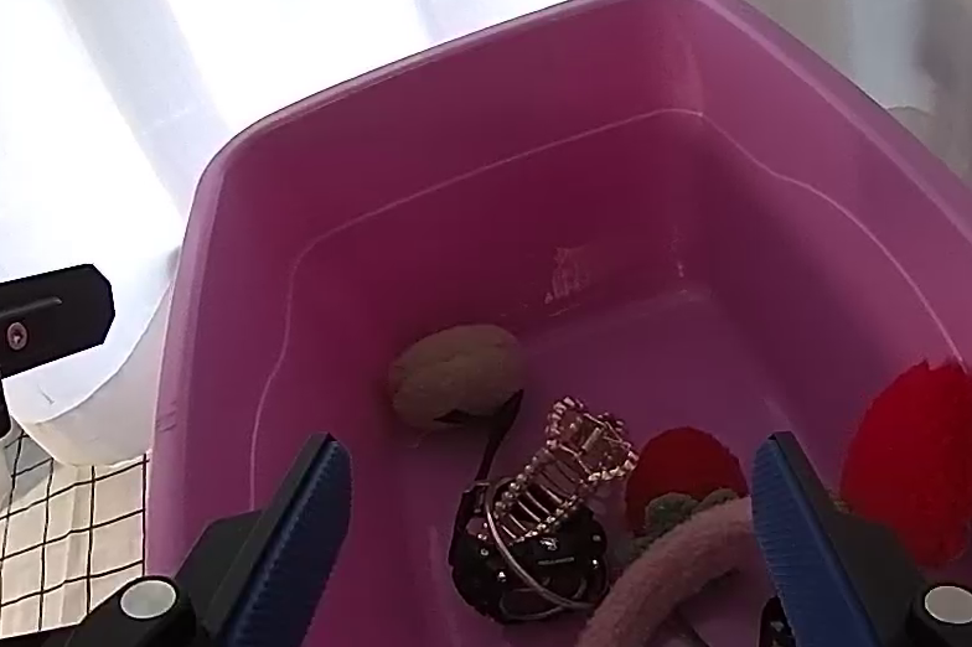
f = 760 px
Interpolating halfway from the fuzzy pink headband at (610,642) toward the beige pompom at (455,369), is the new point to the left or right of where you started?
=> left
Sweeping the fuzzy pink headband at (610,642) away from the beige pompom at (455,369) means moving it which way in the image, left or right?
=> right
